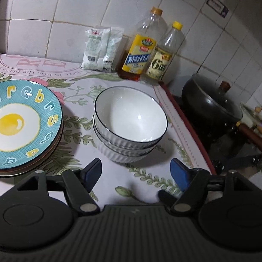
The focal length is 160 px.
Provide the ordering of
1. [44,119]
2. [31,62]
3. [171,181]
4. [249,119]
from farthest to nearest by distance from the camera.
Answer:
1. [249,119]
2. [31,62]
3. [171,181]
4. [44,119]

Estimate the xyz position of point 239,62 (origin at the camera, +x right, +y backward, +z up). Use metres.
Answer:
(0.560, -0.633, 0.347)

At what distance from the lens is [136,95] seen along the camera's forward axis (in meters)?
0.287

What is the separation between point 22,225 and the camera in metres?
0.043

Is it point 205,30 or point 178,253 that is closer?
point 178,253

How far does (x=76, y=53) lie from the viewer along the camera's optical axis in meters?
0.456

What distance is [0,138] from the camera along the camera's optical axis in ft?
0.641

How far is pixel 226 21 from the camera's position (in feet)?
1.464

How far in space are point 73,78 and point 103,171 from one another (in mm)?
281

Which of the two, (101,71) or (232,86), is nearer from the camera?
(101,71)

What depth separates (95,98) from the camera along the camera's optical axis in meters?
0.389

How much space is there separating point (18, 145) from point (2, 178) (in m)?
0.062

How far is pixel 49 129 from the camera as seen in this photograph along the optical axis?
0.240 m

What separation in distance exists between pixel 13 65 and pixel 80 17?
0.243m

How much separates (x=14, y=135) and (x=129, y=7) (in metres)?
0.454

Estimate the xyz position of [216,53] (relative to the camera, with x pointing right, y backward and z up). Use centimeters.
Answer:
(37.4, -56.8, 33.8)

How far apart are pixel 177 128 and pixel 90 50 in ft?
1.119

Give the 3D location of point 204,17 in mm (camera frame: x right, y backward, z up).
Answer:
(270, -432, 414)

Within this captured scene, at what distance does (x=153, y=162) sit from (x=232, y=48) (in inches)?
25.85

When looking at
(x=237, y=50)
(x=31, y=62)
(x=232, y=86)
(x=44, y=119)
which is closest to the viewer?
(x=44, y=119)

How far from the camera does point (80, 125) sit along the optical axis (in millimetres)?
316

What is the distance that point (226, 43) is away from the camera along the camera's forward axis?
1.751ft

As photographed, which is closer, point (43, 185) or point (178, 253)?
point (178, 253)
